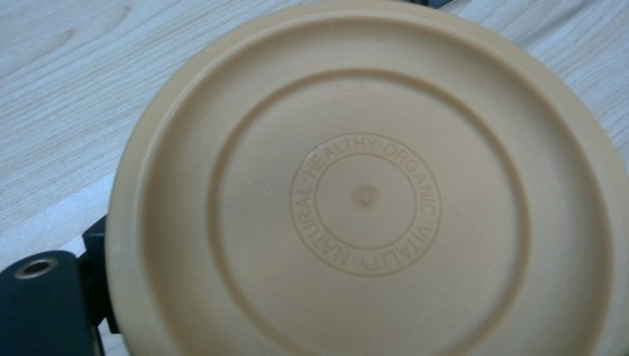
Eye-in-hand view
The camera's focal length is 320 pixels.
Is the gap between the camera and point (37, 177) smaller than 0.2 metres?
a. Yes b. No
a
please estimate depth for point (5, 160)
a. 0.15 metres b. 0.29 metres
a
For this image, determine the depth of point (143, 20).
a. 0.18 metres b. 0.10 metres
a
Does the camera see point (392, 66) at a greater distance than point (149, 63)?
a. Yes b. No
b
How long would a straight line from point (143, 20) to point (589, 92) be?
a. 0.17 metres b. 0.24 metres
b
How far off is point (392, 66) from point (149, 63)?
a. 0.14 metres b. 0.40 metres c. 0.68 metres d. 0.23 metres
a
